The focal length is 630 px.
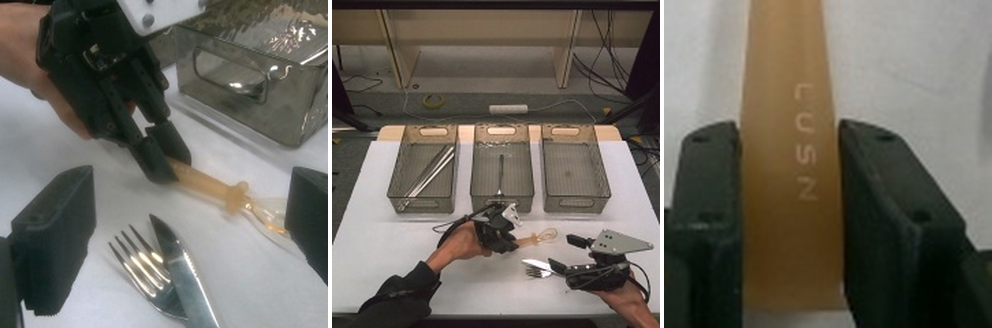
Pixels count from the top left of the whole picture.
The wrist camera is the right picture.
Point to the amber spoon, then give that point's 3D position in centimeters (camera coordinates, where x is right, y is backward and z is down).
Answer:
[790,73], at (-0.6, -9.0, -1.3)

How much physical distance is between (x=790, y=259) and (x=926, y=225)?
22mm

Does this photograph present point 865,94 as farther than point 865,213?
Yes

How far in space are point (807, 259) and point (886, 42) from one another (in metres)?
0.056

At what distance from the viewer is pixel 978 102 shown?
0.125m

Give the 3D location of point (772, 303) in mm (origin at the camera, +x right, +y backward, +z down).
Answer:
(-8, -86, 19)

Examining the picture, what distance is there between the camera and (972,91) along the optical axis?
12.6 cm

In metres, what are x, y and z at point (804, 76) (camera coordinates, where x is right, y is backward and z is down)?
(-0.004, -0.091, -0.013)

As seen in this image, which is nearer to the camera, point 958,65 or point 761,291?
point 761,291

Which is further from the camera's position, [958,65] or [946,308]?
[958,65]

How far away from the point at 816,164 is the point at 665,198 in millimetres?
36

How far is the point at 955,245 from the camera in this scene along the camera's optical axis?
0.071 metres

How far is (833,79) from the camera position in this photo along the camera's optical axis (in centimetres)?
12.1

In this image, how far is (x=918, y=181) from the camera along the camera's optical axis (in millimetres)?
79

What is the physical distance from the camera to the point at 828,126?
0.294 ft

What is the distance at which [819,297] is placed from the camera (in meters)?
0.086

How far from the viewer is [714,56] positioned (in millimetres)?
118
